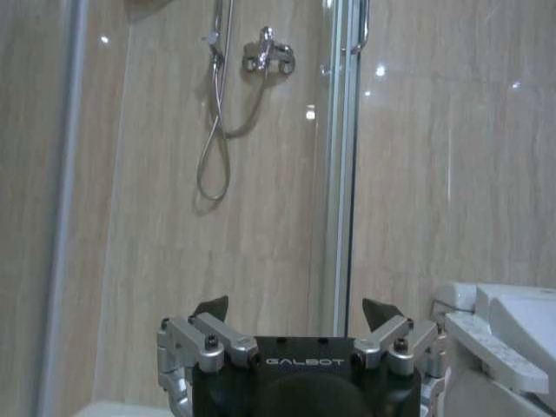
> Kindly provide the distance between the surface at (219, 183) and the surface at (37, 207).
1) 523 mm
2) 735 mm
1)
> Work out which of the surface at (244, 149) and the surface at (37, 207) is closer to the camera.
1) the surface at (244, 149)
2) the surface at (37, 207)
2)
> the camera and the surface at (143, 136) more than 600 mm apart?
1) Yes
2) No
1)
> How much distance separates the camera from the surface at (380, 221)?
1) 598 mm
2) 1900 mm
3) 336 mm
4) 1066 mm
4)
